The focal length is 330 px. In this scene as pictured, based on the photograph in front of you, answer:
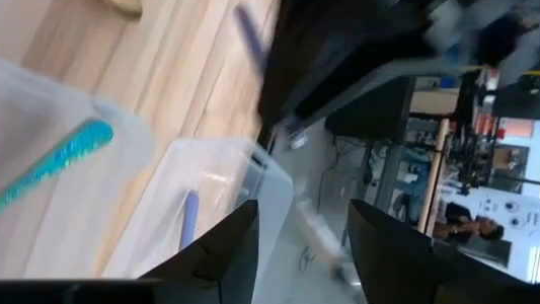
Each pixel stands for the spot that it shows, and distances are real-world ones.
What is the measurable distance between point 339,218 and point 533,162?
2156 mm

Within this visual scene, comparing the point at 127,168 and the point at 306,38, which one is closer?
the point at 306,38

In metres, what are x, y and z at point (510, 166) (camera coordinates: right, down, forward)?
(2.540, 0.155, 3.391)

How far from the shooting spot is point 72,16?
0.24 metres

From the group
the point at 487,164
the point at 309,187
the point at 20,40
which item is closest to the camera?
the point at 20,40

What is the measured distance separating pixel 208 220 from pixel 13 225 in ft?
0.65

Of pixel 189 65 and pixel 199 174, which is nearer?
pixel 189 65

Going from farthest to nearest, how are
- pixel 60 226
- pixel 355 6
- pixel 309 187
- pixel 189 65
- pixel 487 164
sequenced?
pixel 487 164 → pixel 309 187 → pixel 189 65 → pixel 60 226 → pixel 355 6

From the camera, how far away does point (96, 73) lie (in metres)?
0.26

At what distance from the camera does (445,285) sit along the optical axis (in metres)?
0.06

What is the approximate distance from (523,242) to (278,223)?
370.2cm

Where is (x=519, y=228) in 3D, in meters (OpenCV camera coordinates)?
(2.417, 0.742, 3.096)

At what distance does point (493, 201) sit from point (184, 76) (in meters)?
3.76

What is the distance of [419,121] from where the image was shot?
2712mm

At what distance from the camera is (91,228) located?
27.4cm

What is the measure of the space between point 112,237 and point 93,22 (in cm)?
17.8

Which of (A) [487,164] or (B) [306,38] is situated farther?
(A) [487,164]

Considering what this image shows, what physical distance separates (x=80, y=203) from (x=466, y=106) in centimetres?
299.7

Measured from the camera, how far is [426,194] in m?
2.46

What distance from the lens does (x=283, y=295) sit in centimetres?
241.1

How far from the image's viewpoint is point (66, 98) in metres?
0.24

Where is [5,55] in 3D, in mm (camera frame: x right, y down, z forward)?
(-166, -61, 209)

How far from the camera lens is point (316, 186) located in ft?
8.41
